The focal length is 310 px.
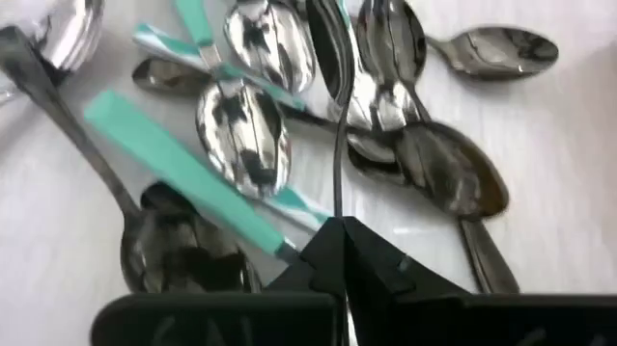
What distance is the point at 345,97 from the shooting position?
14.9 centimetres

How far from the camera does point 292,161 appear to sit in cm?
15.5

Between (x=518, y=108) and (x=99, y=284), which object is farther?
(x=518, y=108)

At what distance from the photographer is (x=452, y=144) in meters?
0.15

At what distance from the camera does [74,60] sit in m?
0.15

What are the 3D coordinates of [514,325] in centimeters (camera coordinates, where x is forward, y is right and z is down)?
(3.5, 2.3, 1.7)

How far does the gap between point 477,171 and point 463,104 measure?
0.04m

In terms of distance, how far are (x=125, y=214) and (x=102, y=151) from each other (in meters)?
0.04

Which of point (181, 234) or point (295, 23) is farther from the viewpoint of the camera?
point (295, 23)

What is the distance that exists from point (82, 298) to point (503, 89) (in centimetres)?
23.4

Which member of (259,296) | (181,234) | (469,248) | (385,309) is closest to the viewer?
(259,296)

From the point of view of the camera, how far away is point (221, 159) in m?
0.14

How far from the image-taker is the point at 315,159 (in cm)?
15.6

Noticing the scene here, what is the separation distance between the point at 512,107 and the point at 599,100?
0.05 m

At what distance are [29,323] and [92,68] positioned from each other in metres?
0.12

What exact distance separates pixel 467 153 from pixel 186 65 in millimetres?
146

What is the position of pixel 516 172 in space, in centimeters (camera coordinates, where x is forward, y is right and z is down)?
(16.0, 10.8, 0.0)

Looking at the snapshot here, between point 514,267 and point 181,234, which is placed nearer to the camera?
point 181,234

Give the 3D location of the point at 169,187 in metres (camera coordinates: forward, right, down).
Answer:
(0.141, -0.063, 0.007)

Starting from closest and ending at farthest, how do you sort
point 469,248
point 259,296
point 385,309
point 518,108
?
point 259,296 < point 385,309 < point 469,248 < point 518,108

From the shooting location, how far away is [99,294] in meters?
0.13

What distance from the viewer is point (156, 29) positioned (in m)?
0.17

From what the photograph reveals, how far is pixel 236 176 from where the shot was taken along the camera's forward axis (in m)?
0.14
